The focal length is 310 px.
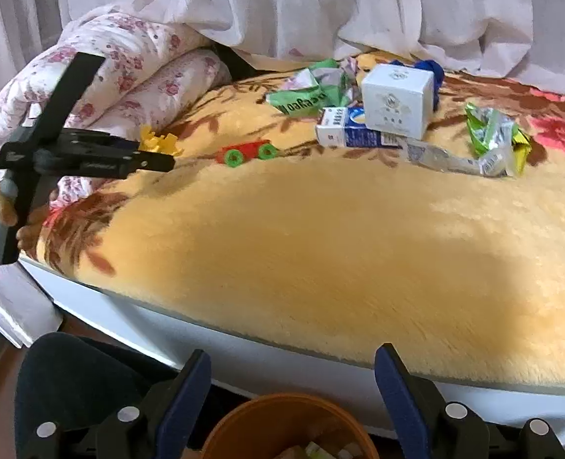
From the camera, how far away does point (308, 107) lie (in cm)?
36.9

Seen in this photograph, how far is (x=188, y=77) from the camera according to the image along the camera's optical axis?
600 millimetres

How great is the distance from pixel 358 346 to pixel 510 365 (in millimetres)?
96

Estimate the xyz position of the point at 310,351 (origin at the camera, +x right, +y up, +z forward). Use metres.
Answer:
(0.019, -0.082, 0.194)

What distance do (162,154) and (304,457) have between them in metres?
0.54

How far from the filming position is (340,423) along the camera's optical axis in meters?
0.37

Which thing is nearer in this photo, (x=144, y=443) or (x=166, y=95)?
(x=144, y=443)

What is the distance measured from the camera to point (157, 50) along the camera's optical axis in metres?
0.51

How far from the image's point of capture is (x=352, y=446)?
433 millimetres

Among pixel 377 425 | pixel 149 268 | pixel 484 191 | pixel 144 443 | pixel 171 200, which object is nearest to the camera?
pixel 144 443

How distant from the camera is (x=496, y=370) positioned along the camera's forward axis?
128mm

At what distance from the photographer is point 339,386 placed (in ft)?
1.05

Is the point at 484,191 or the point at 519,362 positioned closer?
the point at 519,362

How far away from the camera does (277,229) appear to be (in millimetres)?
222

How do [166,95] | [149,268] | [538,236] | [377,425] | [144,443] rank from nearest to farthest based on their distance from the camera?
1. [144,443]
2. [538,236]
3. [149,268]
4. [377,425]
5. [166,95]

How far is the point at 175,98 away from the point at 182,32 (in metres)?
0.17

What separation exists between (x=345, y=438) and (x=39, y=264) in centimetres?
60.7

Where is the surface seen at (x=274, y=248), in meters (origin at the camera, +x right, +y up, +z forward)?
(-0.005, -0.013, 0.210)

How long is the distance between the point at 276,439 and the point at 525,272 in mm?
476

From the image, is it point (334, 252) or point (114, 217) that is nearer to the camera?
point (334, 252)

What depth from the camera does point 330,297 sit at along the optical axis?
17.8cm

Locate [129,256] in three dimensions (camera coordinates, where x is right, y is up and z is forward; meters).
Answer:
(-0.143, -0.021, 0.259)

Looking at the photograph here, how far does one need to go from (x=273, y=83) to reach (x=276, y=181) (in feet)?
1.47
